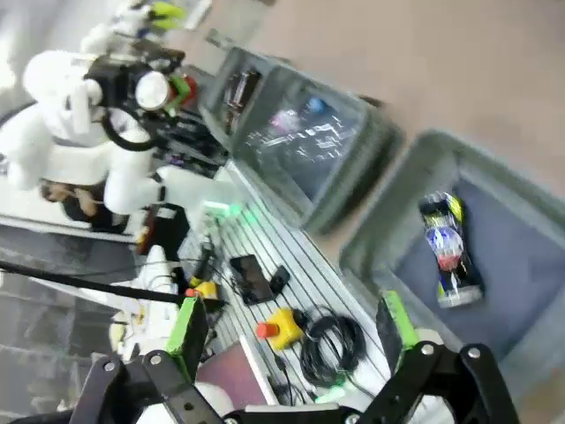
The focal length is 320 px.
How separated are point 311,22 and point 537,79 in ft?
1.936

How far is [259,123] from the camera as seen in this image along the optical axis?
65.4 centimetres

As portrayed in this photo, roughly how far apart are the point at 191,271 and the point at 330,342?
0.680 m

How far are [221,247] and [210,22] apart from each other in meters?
1.735

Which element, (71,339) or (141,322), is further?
(71,339)

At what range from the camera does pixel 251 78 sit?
782 millimetres

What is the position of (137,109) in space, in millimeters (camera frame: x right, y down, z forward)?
(-234, -173, 456)

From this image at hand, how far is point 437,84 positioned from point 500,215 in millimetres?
233

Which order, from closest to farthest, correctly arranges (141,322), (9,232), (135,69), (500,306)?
(500,306) → (135,69) → (141,322) → (9,232)

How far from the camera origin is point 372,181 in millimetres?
486

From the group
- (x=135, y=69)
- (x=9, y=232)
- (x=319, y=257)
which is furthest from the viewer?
(x=9, y=232)

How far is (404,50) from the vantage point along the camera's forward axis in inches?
19.32

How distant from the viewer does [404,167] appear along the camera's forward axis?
367 millimetres

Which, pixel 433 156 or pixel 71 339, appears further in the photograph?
pixel 71 339

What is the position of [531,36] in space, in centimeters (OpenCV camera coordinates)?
(36.4, -26.7, 31.5)

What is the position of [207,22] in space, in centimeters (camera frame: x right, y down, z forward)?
(-54.2, -138.2, 193.5)

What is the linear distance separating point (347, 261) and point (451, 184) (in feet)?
0.568

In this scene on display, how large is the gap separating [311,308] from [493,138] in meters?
0.517

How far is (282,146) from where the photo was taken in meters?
0.668

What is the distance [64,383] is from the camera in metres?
2.657

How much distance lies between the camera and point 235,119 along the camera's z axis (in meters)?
0.810

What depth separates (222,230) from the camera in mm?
1033
